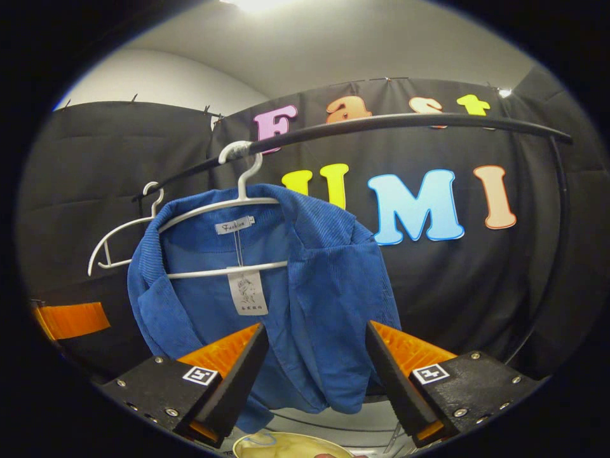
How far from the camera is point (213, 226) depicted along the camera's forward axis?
0.29 meters

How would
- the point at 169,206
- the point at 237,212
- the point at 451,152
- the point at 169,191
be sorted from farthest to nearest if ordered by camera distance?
the point at 169,191, the point at 451,152, the point at 237,212, the point at 169,206

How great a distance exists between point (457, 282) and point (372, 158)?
773 mm

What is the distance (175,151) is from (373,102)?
3.813ft

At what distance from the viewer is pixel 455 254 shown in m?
0.71

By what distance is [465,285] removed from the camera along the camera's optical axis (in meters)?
0.70

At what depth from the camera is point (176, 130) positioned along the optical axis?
0.97m

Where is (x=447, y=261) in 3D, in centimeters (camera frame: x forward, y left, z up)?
(72.7, -62.1, -15.6)

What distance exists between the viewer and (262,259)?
1.042 feet

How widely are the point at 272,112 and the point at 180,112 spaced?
2.188 ft

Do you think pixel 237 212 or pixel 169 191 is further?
pixel 169 191

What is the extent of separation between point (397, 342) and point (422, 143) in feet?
3.20

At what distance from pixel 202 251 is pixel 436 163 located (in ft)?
3.12

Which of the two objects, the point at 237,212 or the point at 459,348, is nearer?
the point at 237,212

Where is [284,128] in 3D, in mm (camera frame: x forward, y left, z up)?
(1020, 120, 642)

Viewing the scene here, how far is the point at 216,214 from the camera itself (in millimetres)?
294

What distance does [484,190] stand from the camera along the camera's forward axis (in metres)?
0.65

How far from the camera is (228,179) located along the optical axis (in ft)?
3.61

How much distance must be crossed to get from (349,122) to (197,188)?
3.729 ft

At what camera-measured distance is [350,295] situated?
30.7 cm

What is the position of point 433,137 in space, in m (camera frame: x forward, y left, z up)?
(0.729, -0.589, 0.497)

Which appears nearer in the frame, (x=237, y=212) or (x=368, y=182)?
(x=237, y=212)

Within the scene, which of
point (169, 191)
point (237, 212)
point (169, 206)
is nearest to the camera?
point (169, 206)
